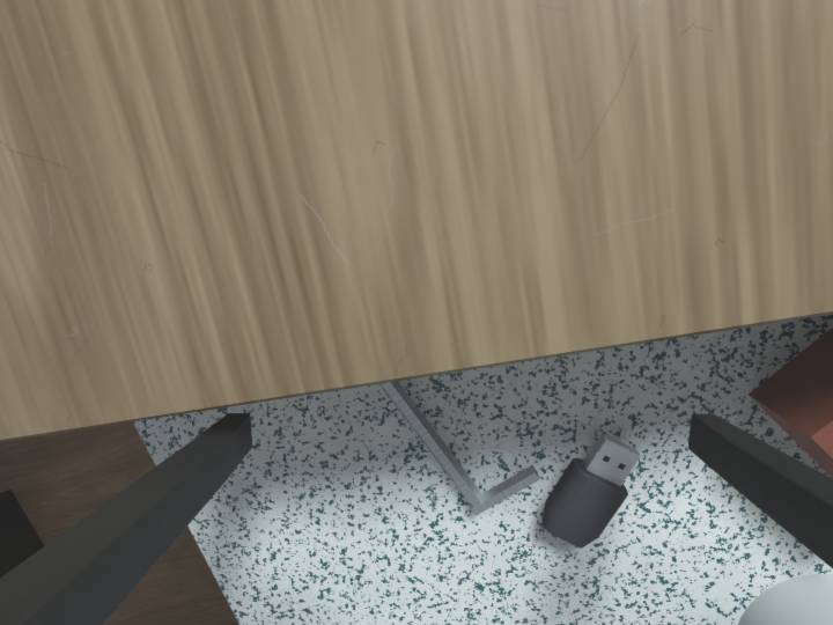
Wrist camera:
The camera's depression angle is 76°.
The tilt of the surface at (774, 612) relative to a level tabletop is 90°.
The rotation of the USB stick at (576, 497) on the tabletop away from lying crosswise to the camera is 64°.
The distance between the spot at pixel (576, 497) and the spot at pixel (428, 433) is 5 cm.
